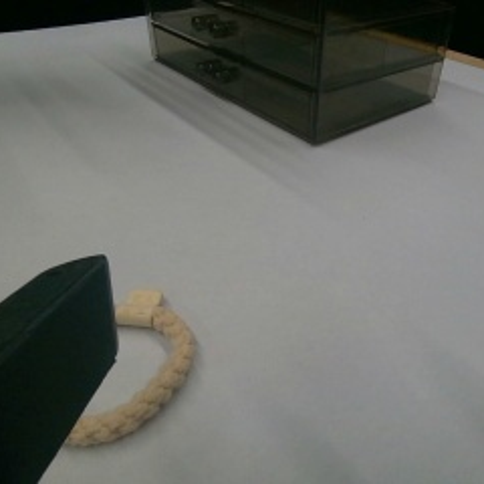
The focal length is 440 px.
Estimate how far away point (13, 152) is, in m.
0.277
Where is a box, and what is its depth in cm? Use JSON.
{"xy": [325, 65], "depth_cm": 26.1}
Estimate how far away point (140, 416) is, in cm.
13.5
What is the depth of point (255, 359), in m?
0.157
